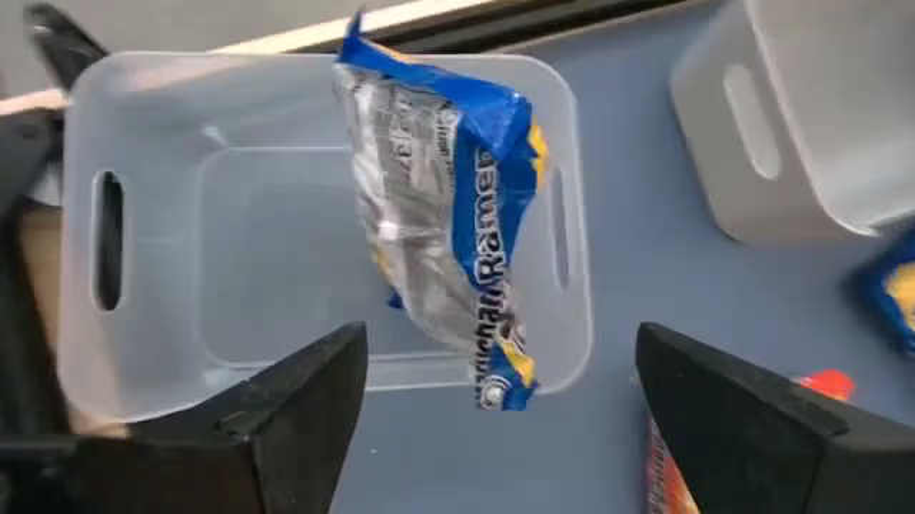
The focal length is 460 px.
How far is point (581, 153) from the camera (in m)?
0.286
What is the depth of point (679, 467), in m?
0.090
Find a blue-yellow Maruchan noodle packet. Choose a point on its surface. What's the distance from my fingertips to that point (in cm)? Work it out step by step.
Where the fingertips would meet: pixel (504, 342), depth ≈ 11.0 cm
Blue-yellow Maruchan noodle packet: pixel (449, 149), depth ≈ 12.2 cm
Ahead = object depth − fingertip depth = 12.2 − 11.0 = 1.2 cm
Right of the fingertips ≈ -1.3 cm
Down from the fingertips ≈ -4.9 cm
Straight-line distance = √(ahead² + right² + down²) = √(1.2² + (-1.3)² + (-4.9)²) = 5.2 cm
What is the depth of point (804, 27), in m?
0.304
